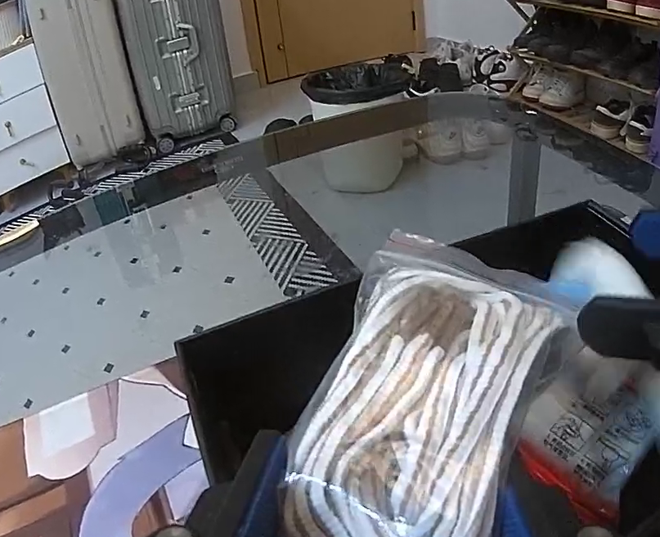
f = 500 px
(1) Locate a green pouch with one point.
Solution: I'd need a view that shows the green pouch, and this one doesn't.
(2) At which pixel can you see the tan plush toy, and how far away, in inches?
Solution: I don't see the tan plush toy anywhere in the frame.
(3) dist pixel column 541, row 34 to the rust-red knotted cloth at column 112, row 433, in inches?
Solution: This image doesn't seem to have a rust-red knotted cloth in it.
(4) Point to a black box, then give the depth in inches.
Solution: column 240, row 375, 6.5 in
